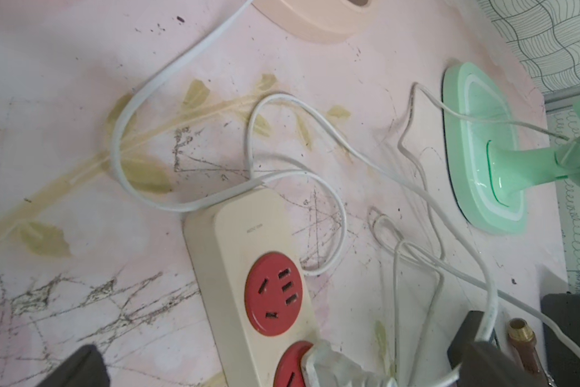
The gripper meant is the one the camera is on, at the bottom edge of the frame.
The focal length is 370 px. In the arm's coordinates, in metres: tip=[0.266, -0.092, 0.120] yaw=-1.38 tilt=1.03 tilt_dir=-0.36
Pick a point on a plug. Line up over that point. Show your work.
Plug: pixel (342, 385)
Where the gripper would land: (133, 337)
Error right in the image ≈ 0.080 m
Error up in the image ≈ -0.019 m
Image right, in the arm's axes = (cos(yaw), sin(yaw)) = (cos(-1.38), sin(-1.38)) = (0.190, -0.982)
Image up, in the arm's axes = (-sin(yaw), cos(yaw)) = (0.982, 0.190)
Move = error right × image right + error up × image up = 0.080 × (0.190, -0.982) + (-0.019) × (0.982, 0.190) = (-0.003, -0.082) m
Goal = tip + move = (0.266, -0.092) + (-0.003, -0.082) = (0.263, -0.174) m
Distance to move = √((-0.003)² + (-0.082)²) = 0.082 m
Lined up already (within 0.02 m)? 0.082 ≥ 0.02, so no
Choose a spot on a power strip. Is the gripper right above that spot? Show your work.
Power strip: pixel (238, 236)
Where the gripper would land: (133, 337)
Error right in the image ≈ 0.033 m
Error up in the image ≈ 0.041 m
Image right, in the arm's axes = (cos(yaw), sin(yaw)) = (cos(-1.38), sin(-1.38)) = (0.190, -0.982)
Image up, in the arm's axes = (-sin(yaw), cos(yaw)) = (0.982, 0.190)
Move = error right × image right + error up × image up = 0.033 × (0.190, -0.982) + 0.041 × (0.982, 0.190) = (0.047, -0.025) m
Goal = tip + move = (0.266, -0.092) + (0.047, -0.025) = (0.313, -0.117) m
Distance to move = √(0.047² + (-0.025)²) = 0.053 m
Lined up (within 0.02 m)? 0.053 ≥ 0.02, so no
